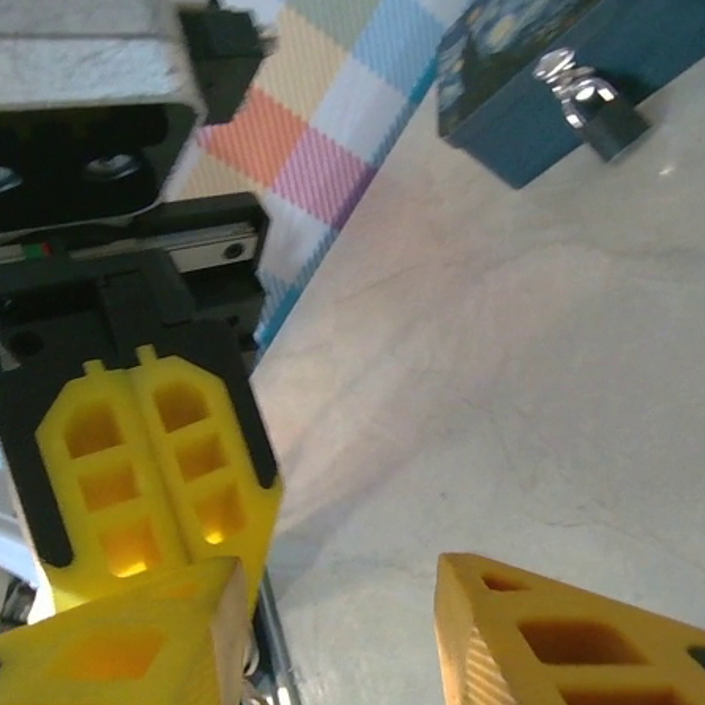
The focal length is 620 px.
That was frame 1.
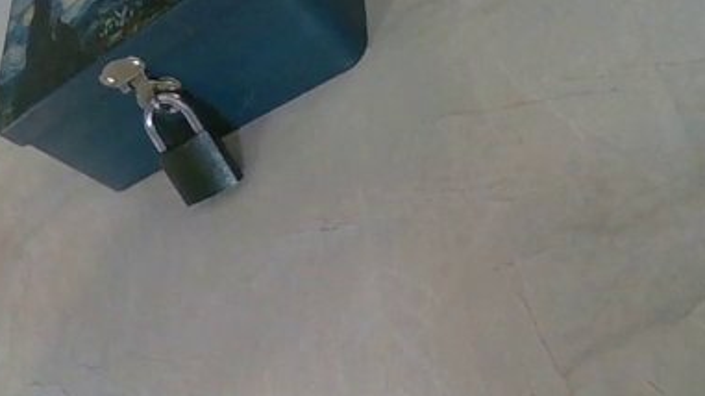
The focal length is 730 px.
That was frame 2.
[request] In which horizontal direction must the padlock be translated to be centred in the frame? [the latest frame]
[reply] right
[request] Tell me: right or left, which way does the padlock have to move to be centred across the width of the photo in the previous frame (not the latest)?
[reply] left
